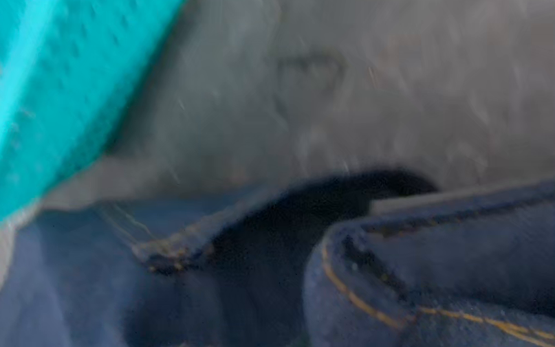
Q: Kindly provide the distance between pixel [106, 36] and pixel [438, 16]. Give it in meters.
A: That's roughly 0.154 meters.
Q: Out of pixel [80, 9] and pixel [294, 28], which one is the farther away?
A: Pixel [294, 28] is more distant.
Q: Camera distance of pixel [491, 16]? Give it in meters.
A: The depth is 0.174 meters.
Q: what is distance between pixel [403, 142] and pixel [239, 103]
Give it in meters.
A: Estimated: 0.096 meters.
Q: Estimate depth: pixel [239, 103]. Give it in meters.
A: About 0.259 meters from the camera.
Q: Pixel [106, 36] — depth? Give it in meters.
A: 0.223 meters from the camera.
